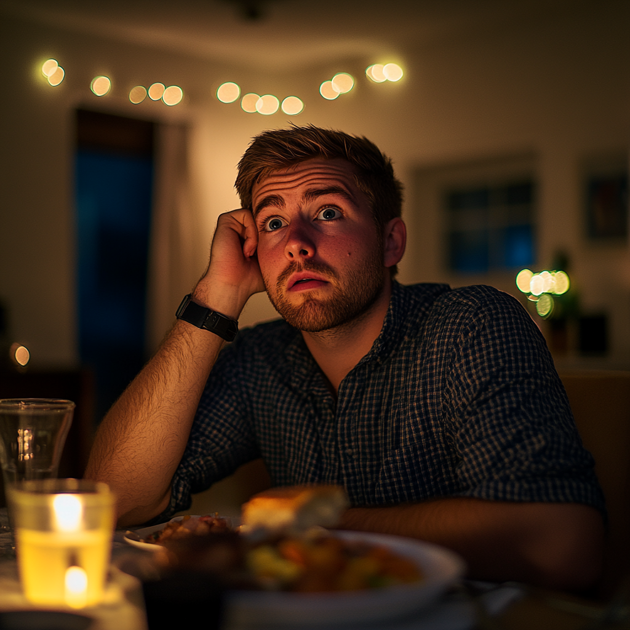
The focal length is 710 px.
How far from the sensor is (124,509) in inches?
48.2

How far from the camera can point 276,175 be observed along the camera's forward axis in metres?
1.49

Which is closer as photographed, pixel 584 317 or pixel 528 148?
pixel 584 317

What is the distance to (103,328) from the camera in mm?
5309

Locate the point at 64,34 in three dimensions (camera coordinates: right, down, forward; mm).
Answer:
(-1701, -1901, 4793)

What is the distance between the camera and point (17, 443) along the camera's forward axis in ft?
2.80

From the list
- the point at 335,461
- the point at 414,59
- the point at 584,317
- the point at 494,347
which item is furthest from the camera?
the point at 414,59

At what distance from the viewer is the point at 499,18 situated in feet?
14.7

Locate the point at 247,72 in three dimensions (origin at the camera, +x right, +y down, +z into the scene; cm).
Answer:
(-55, -196, 572)

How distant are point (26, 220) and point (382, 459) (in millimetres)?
3931

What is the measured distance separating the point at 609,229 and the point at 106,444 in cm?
346

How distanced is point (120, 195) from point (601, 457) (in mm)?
4626

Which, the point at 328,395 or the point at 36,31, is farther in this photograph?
the point at 36,31

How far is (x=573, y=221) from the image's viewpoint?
413cm

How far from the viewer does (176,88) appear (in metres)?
5.29

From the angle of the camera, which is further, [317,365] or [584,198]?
[584,198]

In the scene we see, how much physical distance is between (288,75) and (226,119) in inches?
25.1

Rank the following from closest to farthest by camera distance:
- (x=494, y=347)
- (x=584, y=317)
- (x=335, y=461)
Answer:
(x=494, y=347)
(x=335, y=461)
(x=584, y=317)

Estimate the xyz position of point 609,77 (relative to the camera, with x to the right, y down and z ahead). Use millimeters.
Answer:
(1664, -1341, 3994)

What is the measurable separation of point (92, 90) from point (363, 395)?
13.9 ft

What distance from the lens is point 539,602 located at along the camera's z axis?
688 millimetres

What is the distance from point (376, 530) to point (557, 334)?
8.90ft

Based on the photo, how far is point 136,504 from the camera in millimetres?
1274
